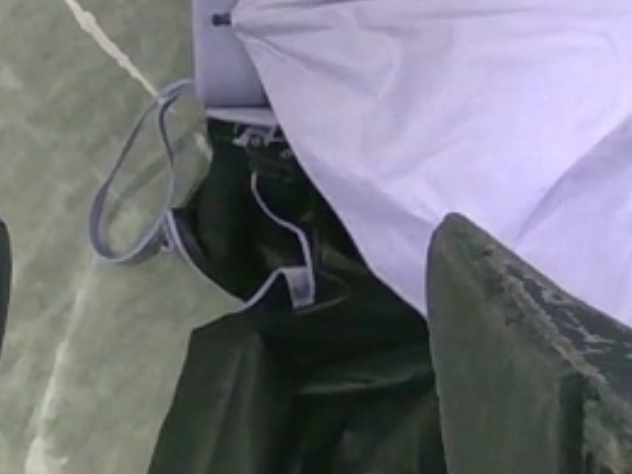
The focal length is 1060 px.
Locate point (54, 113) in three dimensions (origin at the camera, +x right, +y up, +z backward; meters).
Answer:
(-0.098, 0.046, -0.387)

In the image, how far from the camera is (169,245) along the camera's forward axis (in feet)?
1.20

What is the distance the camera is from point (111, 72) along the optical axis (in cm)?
39.1

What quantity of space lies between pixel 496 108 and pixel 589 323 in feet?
0.67

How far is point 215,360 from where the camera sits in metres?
0.31

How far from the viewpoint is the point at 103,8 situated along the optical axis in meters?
0.40

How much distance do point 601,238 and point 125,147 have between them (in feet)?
0.59

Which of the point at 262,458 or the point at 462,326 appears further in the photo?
the point at 262,458

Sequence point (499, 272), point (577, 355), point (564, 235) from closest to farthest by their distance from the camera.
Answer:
1. point (577, 355)
2. point (499, 272)
3. point (564, 235)

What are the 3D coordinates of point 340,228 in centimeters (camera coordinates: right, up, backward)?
(0.7, 0.3, -34.2)

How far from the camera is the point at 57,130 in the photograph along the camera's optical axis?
385 millimetres

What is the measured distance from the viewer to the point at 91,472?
0.36 metres

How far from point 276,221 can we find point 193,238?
1.12 inches

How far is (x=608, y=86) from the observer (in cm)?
29.9

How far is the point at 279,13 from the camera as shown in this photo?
1.038 ft

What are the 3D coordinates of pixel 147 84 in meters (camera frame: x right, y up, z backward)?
(-0.064, 0.058, -0.391)

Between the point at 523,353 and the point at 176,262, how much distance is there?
11.12 inches

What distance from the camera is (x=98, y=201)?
37.7 cm

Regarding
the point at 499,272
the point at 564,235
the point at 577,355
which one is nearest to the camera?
the point at 577,355

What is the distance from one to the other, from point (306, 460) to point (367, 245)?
62 mm

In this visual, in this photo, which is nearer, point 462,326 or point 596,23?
point 462,326

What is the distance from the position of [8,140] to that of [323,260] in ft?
0.43

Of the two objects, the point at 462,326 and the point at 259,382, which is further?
the point at 259,382
